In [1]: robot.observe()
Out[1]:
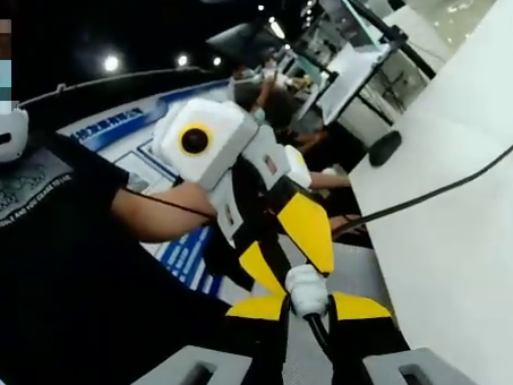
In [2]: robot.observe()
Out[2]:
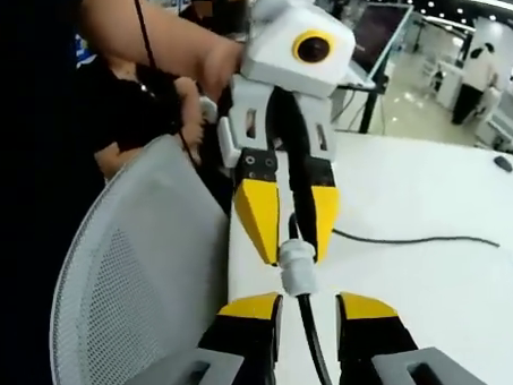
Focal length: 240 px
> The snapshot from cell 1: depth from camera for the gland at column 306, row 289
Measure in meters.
From the lens, the gland at column 306, row 289 is about 0.109 meters away.
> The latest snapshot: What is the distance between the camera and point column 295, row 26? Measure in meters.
From the look of it, point column 295, row 26 is 0.118 meters from the camera.
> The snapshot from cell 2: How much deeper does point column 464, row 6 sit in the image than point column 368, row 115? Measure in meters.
How much farther point column 464, row 6 is than point column 368, row 115 from the camera: 1.708 meters.
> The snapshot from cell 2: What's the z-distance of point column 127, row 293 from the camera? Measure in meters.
In camera coordinates, point column 127, row 293 has a depth of 0.209 meters.
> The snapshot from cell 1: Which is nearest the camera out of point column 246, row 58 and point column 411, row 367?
Of point column 246, row 58 and point column 411, row 367, the lower depth value goes to point column 411, row 367.
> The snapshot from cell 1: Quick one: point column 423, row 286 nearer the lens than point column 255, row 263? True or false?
false
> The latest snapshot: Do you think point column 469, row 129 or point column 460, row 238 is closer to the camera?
In the comparison between point column 469, row 129 and point column 460, row 238, the closer to the camera is point column 460, row 238.
